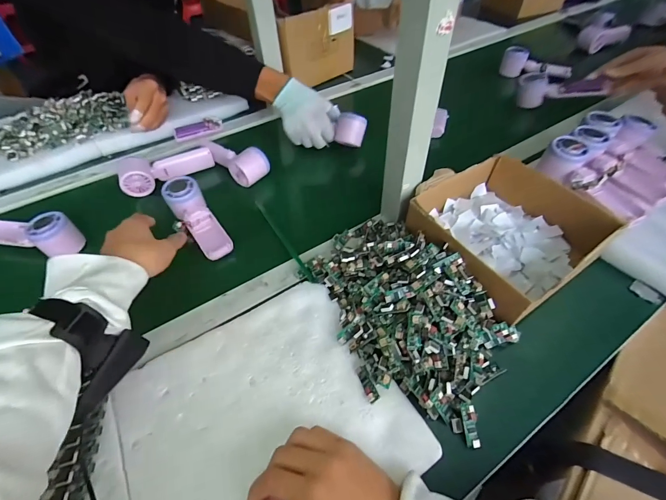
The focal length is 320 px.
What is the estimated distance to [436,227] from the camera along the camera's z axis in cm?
41.9

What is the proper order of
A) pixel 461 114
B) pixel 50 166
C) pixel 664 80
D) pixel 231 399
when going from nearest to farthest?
pixel 231 399 → pixel 664 80 → pixel 50 166 → pixel 461 114

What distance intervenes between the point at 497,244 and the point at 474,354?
166 mm

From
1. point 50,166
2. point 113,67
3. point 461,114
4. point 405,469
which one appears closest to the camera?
point 405,469

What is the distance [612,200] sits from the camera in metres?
0.471

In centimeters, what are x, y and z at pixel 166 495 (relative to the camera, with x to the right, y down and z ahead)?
(-15.5, 22.8, 30.1)

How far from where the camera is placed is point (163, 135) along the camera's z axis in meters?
0.727

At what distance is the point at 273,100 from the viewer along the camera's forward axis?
61.6 cm

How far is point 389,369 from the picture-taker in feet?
1.160

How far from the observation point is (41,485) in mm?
233

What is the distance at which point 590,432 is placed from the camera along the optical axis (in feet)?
1.118

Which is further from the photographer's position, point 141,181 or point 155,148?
point 155,148

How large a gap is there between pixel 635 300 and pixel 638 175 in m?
0.219

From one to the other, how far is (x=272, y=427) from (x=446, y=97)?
1.033 metres

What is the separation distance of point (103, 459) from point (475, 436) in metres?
0.369

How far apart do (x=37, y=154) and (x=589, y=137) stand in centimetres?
98.5

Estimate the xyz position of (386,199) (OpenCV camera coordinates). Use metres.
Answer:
(0.083, -0.077, 0.499)

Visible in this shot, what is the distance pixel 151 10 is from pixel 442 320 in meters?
0.930

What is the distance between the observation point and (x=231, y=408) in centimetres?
34.4

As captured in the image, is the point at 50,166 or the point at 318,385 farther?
the point at 50,166

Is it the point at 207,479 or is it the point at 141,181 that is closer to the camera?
the point at 207,479

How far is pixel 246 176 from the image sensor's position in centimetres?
58.0

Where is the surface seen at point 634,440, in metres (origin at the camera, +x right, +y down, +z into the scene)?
(0.320, 0.203, 0.345)
